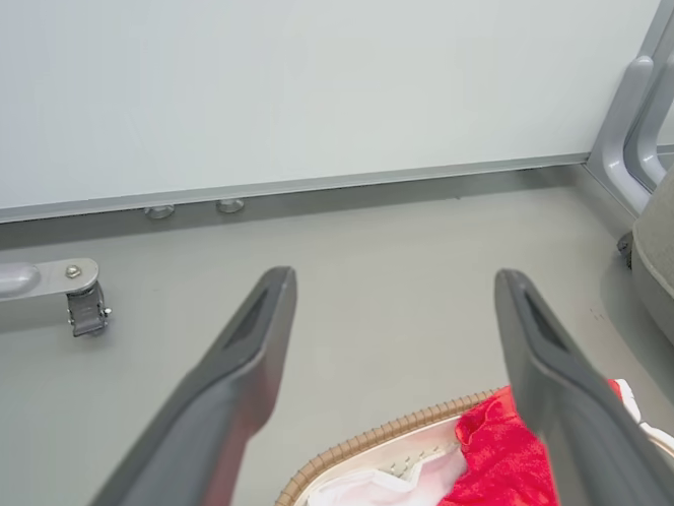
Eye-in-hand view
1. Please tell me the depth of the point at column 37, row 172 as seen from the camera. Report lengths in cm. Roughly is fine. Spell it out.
Fifty-seven centimetres
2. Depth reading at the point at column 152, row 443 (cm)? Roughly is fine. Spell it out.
Seven centimetres
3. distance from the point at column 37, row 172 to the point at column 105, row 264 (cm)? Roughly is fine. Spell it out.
Fourteen centimetres
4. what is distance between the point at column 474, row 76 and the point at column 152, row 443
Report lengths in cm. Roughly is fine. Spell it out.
Sixty-three centimetres
